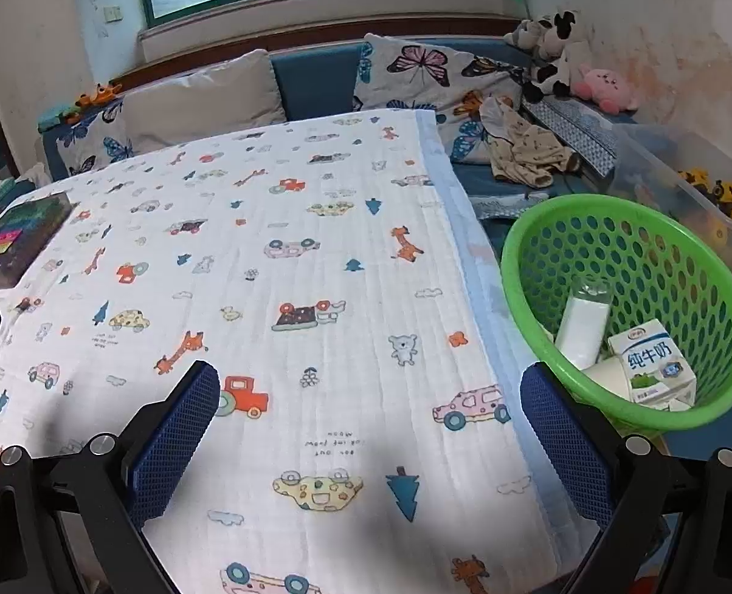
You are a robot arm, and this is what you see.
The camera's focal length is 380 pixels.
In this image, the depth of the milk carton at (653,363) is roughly 0.271 metres.
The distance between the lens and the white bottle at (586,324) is 0.358 metres.
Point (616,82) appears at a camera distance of 0.836 metres.
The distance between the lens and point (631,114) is 0.866 metres.
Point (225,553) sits 0.162 metres from the camera.
